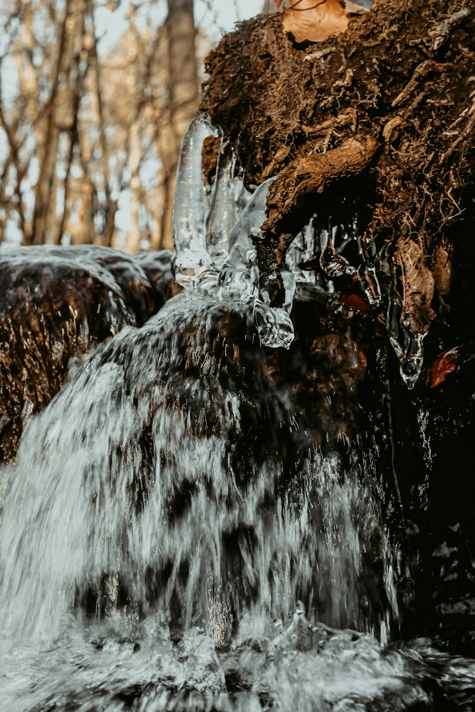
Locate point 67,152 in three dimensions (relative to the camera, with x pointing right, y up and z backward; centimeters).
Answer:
(-302, 360, -986)

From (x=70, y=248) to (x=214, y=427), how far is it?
2127 millimetres

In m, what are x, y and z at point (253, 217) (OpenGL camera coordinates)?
(0.06, 0.53, -2.13)

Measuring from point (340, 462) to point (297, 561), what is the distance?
0.37m

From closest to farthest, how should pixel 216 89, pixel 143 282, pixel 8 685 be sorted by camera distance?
1. pixel 8 685
2. pixel 216 89
3. pixel 143 282

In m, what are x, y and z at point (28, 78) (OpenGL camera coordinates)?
(-3.47, 4.62, -9.25)

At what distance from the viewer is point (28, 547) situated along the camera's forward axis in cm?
218

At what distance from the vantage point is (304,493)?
1.97 meters

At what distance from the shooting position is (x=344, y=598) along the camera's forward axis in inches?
73.6

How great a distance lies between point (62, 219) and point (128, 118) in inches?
234

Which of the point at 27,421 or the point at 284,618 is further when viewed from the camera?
the point at 27,421

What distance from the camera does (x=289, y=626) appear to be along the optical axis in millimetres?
1820

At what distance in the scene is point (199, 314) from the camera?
2307mm

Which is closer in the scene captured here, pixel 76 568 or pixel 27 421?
pixel 76 568

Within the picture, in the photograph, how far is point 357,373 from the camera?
82.5 inches

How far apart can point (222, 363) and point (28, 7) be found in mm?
9370

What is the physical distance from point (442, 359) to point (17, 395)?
2.10m

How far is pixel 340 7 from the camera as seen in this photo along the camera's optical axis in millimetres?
2348

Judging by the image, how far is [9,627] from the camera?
6.64 feet

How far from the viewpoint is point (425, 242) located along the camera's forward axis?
205 centimetres

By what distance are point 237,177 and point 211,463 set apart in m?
1.54

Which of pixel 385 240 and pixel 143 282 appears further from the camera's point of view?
pixel 143 282

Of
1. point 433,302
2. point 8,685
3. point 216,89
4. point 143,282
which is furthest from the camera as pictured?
point 143,282
